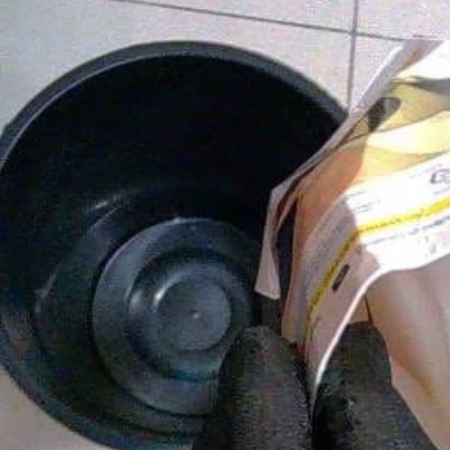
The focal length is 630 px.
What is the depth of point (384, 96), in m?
0.140
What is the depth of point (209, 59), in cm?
36.8
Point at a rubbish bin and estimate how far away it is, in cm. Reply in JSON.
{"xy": [124, 189], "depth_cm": 52.3}
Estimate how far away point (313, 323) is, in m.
0.088
